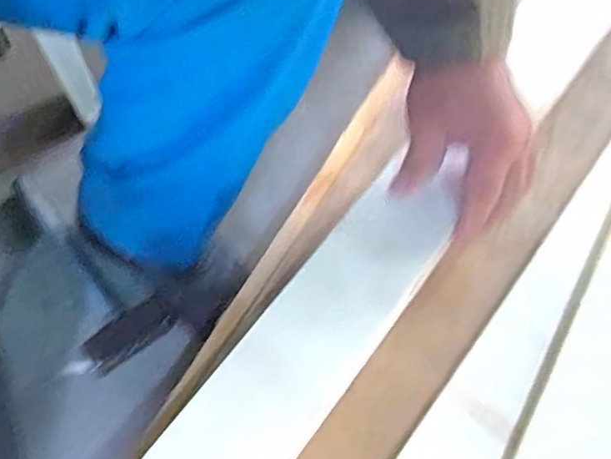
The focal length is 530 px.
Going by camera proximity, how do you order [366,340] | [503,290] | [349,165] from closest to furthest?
[366,340]
[503,290]
[349,165]

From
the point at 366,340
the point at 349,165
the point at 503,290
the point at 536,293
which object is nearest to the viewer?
the point at 366,340

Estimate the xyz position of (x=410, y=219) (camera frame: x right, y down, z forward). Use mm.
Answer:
(77, -8, 426)

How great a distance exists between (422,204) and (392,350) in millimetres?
114

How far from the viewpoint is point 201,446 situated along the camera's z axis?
33.0 centimetres

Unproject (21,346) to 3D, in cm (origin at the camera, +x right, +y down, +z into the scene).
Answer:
(-32.0, 13.3, 55.9)

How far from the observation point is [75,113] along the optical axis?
0.679 m

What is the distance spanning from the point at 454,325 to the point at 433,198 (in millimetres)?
97

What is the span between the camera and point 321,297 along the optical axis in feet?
1.292

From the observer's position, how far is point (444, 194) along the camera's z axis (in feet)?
1.423

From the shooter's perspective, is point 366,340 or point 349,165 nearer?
point 366,340

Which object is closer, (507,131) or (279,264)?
(507,131)

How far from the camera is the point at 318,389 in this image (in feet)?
1.194

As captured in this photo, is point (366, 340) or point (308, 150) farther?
point (308, 150)

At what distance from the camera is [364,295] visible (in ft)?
1.298

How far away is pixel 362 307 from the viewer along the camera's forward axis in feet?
1.285

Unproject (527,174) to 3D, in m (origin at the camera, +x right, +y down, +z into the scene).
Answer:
(0.154, -0.040, 0.414)

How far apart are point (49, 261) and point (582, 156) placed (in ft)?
1.844

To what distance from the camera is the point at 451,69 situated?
39.8cm

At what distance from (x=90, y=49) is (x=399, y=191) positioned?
0.475m

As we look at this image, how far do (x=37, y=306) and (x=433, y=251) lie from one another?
17.57 inches

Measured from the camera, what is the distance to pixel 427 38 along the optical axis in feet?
1.300

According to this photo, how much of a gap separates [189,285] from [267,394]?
0.254 m
